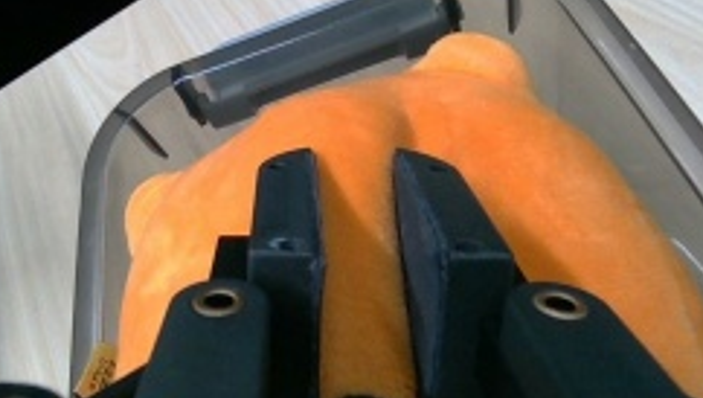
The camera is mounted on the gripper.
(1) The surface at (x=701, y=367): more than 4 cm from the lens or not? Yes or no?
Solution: Yes
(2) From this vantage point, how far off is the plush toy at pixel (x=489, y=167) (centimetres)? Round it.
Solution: Approximately 10 cm
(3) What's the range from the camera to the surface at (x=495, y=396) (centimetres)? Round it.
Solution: Approximately 7 cm
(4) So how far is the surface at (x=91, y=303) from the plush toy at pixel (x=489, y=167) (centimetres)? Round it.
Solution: Approximately 12 cm
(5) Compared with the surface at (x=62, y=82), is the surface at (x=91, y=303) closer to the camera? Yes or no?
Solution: Yes
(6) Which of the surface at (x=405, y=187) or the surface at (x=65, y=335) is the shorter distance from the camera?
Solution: The surface at (x=405, y=187)
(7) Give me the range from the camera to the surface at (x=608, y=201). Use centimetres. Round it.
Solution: Approximately 10 cm
